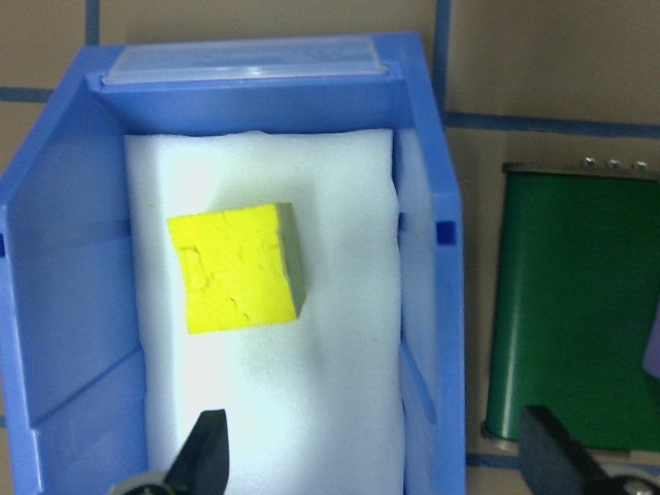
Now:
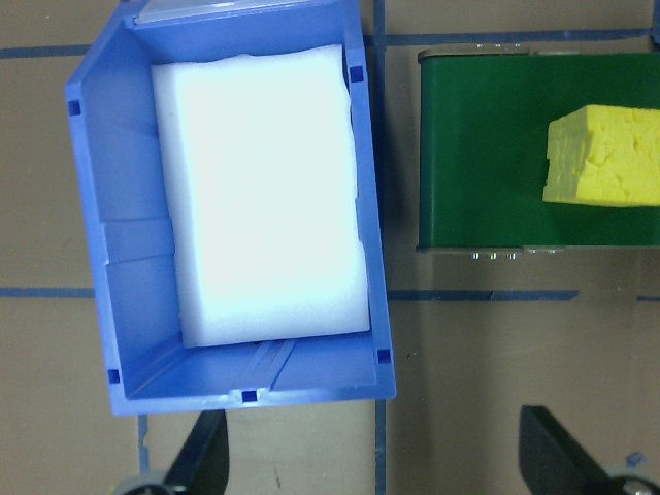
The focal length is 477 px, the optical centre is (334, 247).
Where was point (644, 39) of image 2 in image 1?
out of view
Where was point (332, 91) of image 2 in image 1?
[376, 197]
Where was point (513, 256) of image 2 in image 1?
hidden
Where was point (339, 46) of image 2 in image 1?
[389, 132]
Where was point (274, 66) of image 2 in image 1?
[298, 152]
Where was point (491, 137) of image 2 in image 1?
[597, 286]
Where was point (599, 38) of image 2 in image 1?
out of view
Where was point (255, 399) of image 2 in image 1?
out of view
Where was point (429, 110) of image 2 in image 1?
[515, 243]
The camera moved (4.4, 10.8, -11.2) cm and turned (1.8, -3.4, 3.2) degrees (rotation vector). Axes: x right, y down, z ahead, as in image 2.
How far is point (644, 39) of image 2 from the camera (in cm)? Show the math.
Same point in image 1: out of view, so can't triangulate
Estimated depth ≈ 42.1 cm
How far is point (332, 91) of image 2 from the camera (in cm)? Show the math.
Same point in image 1: (376, 197)
Lens distortion: small
Without the rotation = (376, 197) rotated by (-1.8, 3.4, -3.2) degrees = (402, 209)
Disparity in y = 209 − 91 = 118 px
Pixels from centre = 209 − 247 = -38 px
Depth = (focal length × move down − pixels from centre × move ahead) ÷ disparity = (477 × 10.8 − (-38) × (-11.2)) ÷ 118 = (5151.6 − 425.6) ÷ 118 = 4726 ÷ 118 = 40.1 cm
